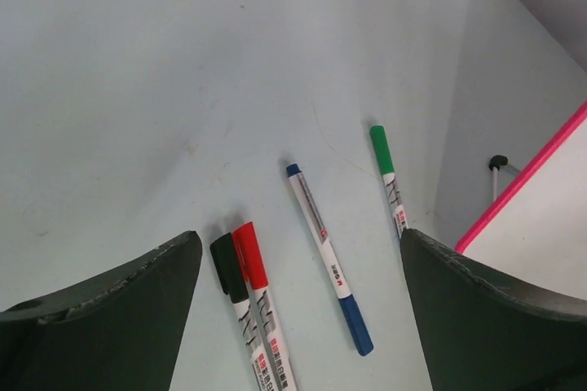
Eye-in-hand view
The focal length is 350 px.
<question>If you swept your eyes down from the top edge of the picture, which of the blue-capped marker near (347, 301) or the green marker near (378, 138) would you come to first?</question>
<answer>the green marker</answer>
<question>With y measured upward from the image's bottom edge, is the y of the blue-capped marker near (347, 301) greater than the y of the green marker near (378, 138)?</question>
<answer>no</answer>
